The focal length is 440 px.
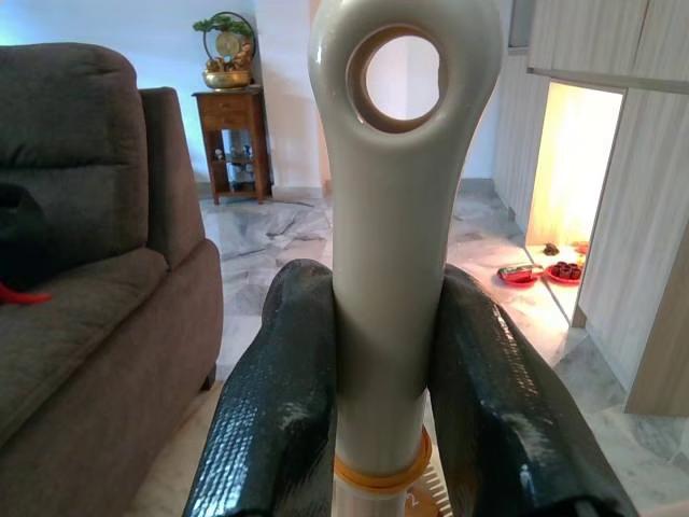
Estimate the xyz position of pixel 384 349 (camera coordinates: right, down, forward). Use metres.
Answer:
(0.007, 0.017, 0.081)

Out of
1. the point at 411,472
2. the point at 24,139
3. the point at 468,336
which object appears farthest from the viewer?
the point at 24,139

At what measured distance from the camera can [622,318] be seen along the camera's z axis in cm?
112.5

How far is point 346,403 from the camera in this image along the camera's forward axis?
9.0 centimetres

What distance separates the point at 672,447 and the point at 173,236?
4.019 ft

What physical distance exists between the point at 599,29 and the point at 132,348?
59.99 inches

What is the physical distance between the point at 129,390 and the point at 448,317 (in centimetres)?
88.6

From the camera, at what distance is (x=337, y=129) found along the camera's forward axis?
0.067 meters

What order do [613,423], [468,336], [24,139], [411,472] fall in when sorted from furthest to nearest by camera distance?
[613,423] → [24,139] → [411,472] → [468,336]

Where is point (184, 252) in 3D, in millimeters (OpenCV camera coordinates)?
(-359, -6, 992)

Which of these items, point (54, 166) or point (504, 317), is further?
point (54, 166)

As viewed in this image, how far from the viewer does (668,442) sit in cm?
101.3

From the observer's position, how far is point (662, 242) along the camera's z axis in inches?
37.73

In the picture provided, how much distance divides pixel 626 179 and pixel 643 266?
0.241 meters

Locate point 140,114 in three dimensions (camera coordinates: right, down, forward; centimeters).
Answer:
(-40.6, -28.0, 87.7)

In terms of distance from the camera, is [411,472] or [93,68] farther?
[93,68]

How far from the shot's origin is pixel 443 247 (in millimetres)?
77

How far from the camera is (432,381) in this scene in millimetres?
87

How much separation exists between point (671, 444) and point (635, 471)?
0.141 m

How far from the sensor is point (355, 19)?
0.061 meters

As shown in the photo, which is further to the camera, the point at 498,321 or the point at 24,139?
the point at 24,139

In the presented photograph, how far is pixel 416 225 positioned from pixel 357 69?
2.6 cm

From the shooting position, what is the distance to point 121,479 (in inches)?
32.42
